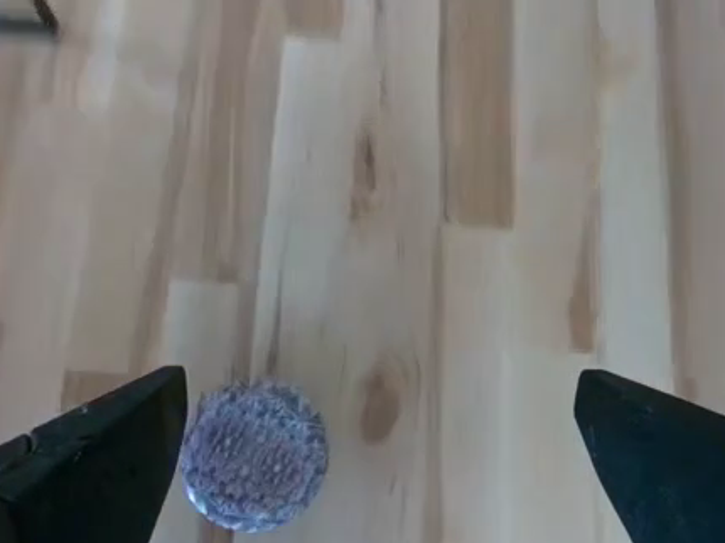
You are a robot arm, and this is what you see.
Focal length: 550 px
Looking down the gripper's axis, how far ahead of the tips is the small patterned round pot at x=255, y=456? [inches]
Around 3.6in forward.
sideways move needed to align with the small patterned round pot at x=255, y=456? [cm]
Maybe 4.3cm left.
